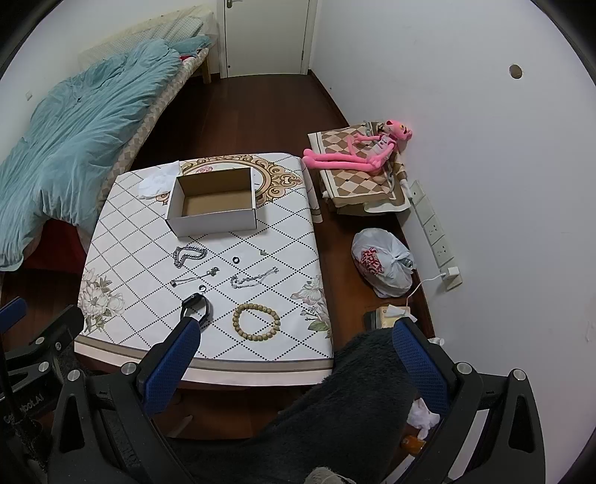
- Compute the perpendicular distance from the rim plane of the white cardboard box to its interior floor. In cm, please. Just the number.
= 7
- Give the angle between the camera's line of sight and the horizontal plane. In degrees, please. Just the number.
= 60
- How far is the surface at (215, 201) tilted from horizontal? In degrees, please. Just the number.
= 1
